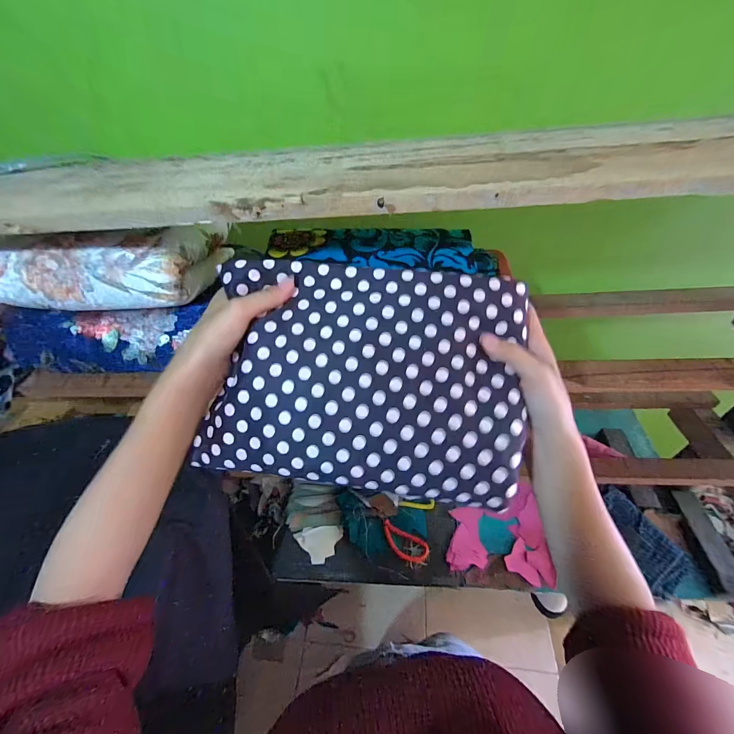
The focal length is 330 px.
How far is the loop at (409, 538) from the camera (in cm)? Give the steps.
Edges: (382, 526), (429, 555)
True span ≈ 11.9 cm
Span in pixels = √((429 - 382)² + (555 - 526)²) = 55 px
Depth = focal length · true span / span in pixels = 330 · 11.9 / 55 = 71.4 cm
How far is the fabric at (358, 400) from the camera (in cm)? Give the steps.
Edges: (201, 421), (520, 464)
True span ≈ 27.1 cm
Span in pixels = √((520 - 201)² + (464 - 421)²) = 322 px
Depth = focal length · true span / span in pixels = 330 · 27.1 / 322 = 27.8 cm
